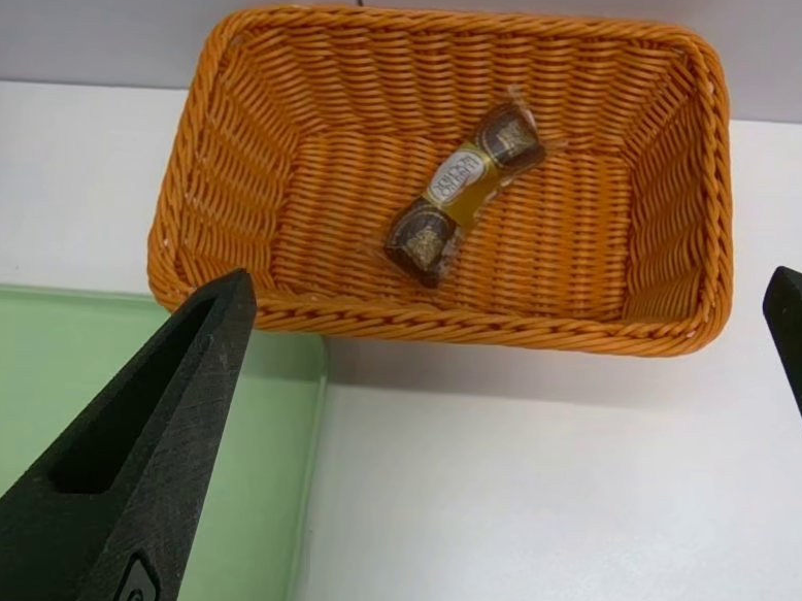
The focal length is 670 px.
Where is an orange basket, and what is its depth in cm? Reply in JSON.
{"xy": [341, 94], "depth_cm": 43.0}
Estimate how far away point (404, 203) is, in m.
0.432
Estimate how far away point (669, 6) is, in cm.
37.2
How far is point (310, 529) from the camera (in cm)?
38.0
